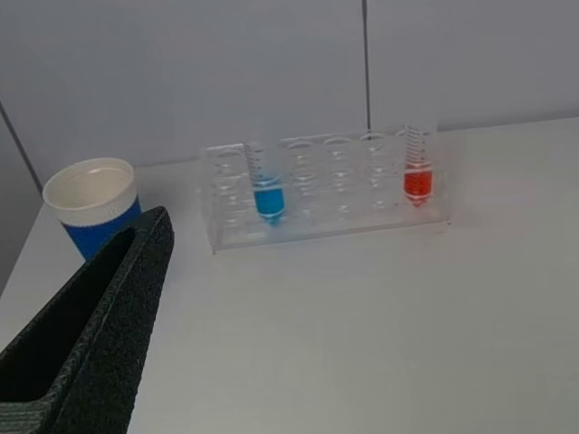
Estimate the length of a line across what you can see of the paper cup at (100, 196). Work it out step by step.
True span ≈ 7.6 cm
Edge pixels: (62, 223), (133, 174)
Apparent span = √((133 - 62)² + (223 - 174)²) = 86 px
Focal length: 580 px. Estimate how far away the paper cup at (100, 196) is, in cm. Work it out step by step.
Distance = focal length · true span / apparent span = 580 · 7.6 / 86 = 51.3 cm
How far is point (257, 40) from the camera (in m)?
0.630
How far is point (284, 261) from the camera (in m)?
0.556
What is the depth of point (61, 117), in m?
0.668
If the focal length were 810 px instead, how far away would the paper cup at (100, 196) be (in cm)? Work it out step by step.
Distance = focal length · true span / apparent span = 810 · 7.6 / 86 = 71.6 cm
